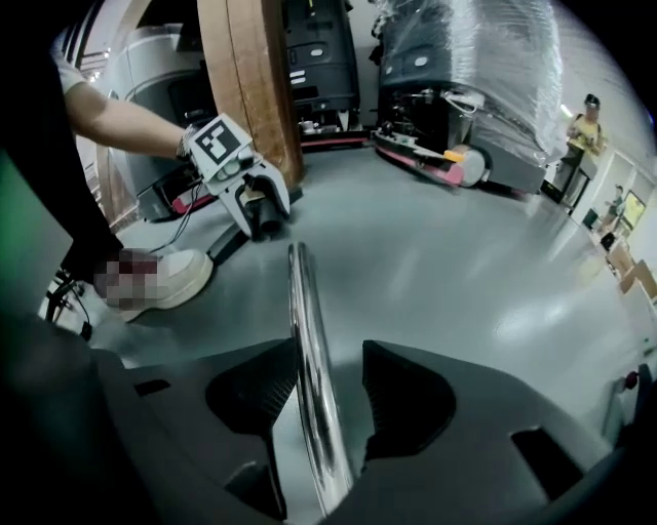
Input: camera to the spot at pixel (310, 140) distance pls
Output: Depth: 0.680 metres.
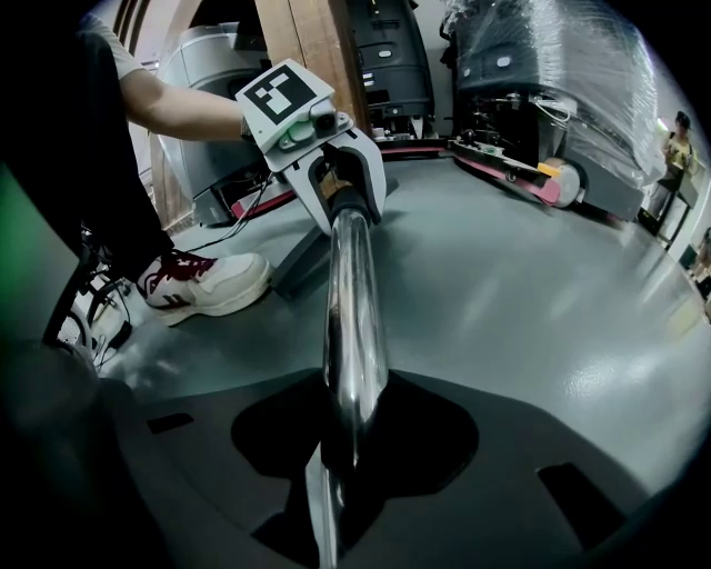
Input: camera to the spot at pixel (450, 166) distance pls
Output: Depth: 0.581 metres.
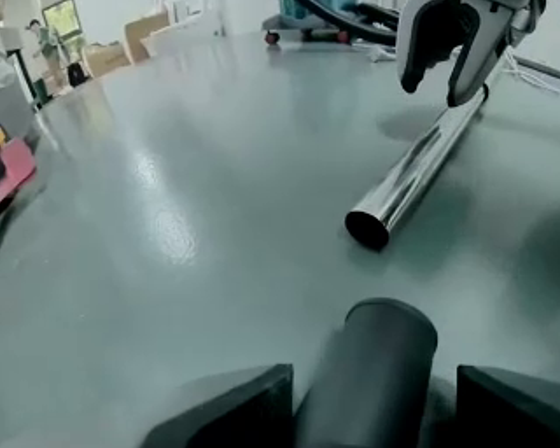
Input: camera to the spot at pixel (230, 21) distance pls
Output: Depth: 2.249 metres.
